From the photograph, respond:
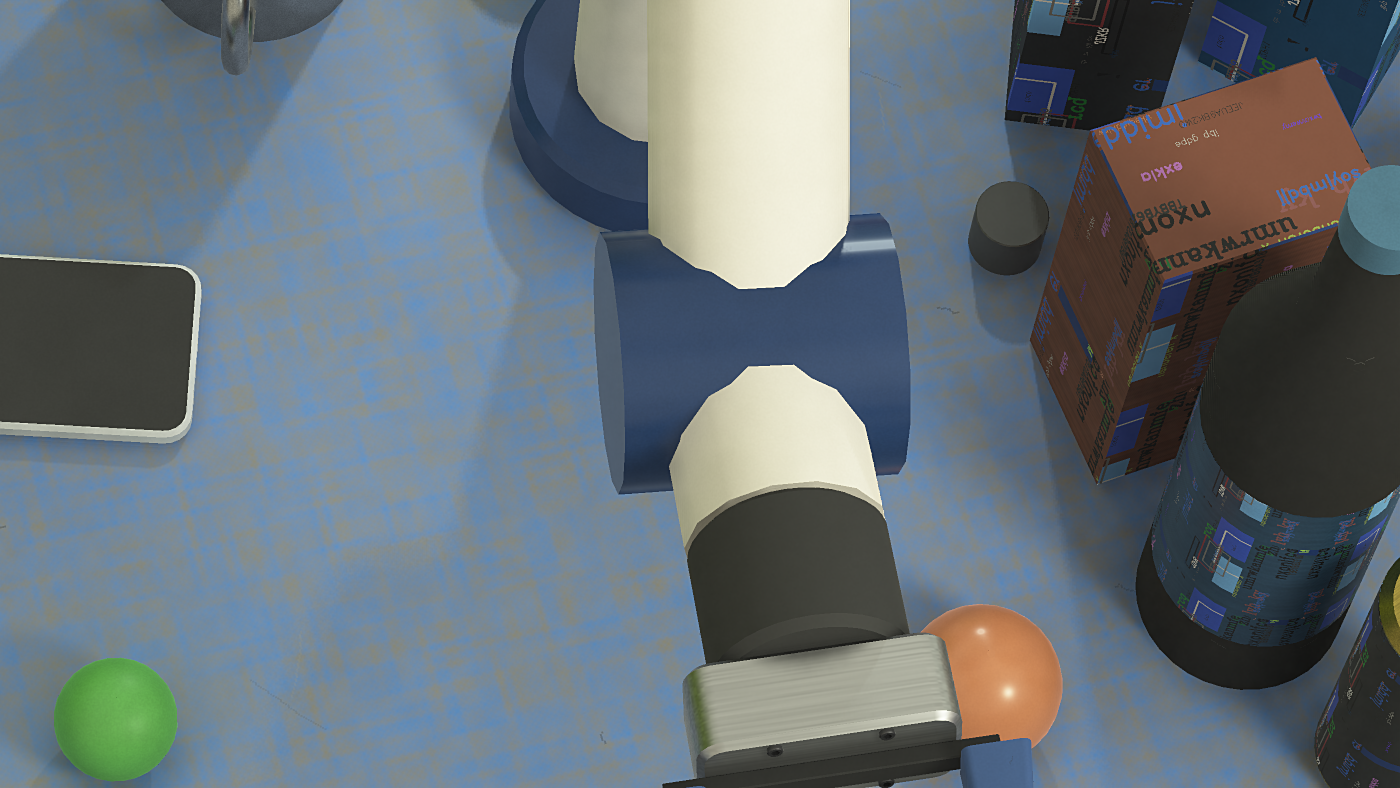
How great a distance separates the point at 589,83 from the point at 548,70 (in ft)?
0.08

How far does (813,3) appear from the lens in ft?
5.57

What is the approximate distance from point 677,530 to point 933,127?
0.635 ft

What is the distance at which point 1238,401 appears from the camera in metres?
1.81

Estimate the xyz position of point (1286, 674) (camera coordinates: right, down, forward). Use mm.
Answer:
(209, 100, 1964)

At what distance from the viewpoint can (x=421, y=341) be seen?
200.6 centimetres

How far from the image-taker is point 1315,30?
6.621 ft

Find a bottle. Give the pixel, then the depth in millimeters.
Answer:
(1285, 462), 1805 millimeters

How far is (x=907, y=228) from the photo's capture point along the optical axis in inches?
80.34

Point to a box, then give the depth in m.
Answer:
[1183, 250], 1.859 m

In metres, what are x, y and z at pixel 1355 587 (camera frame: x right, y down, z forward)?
(0.229, 0.068, 1.924)

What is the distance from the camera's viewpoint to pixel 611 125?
79.07 inches

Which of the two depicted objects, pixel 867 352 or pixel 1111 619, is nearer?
pixel 867 352

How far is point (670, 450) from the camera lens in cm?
170.9

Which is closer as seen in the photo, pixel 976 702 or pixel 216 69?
pixel 976 702

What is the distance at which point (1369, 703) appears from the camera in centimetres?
188.1

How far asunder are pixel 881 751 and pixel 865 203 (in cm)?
42.7

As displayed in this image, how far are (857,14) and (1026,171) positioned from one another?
0.09 m

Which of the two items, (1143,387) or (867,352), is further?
(1143,387)
